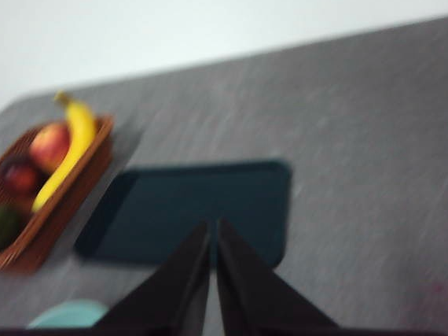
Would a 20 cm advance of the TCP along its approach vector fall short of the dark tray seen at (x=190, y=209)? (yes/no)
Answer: yes
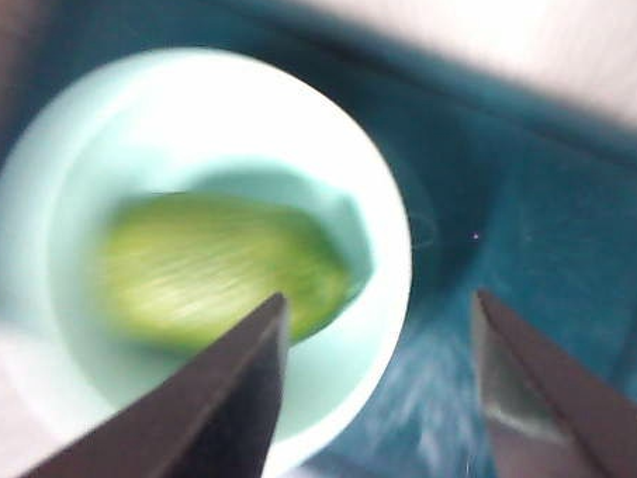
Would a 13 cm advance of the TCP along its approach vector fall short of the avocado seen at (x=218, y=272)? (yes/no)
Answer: no
